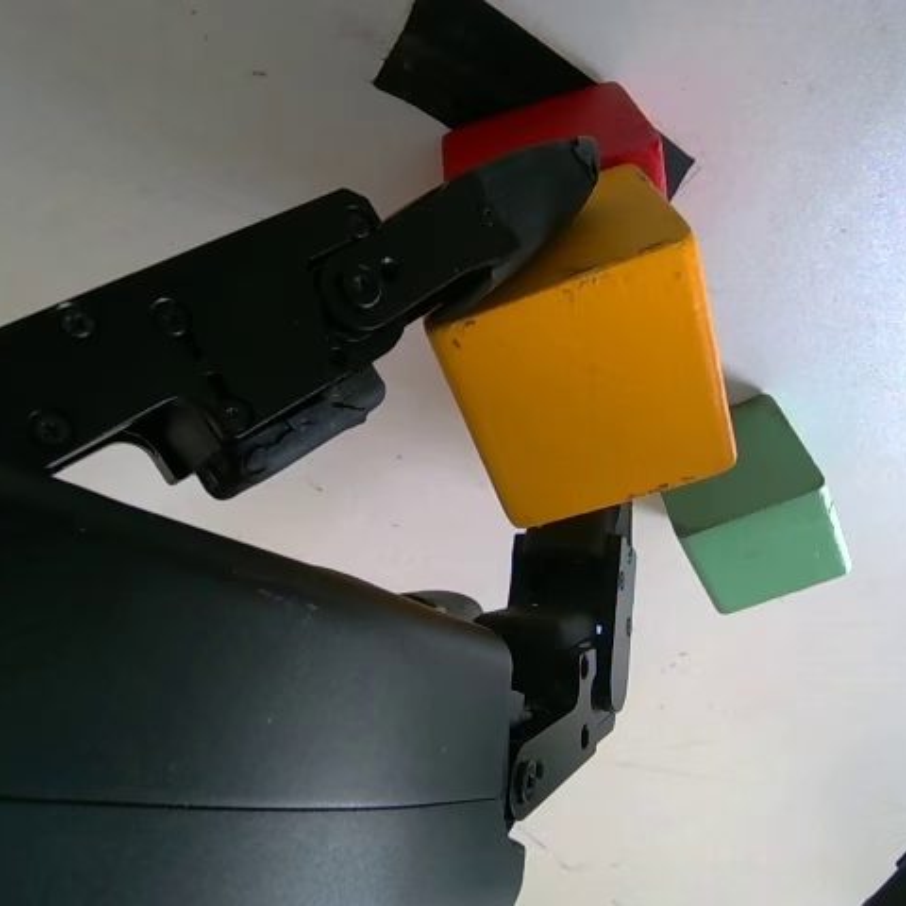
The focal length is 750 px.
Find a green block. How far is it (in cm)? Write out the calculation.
Pixel: (759, 533)
Opposite edges: (684, 543), (822, 474)
Size in pixels = sqrt((822 - 684)^2 + (543 - 474)^2) = 154 px
Actual size: about 4.3 cm
Distance = focal length * actual size / size in pixels = 750 * 4.3 / 154 = 20.9 cm
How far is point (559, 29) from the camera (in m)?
0.169
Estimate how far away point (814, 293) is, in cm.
21.6
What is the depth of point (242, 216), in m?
0.192
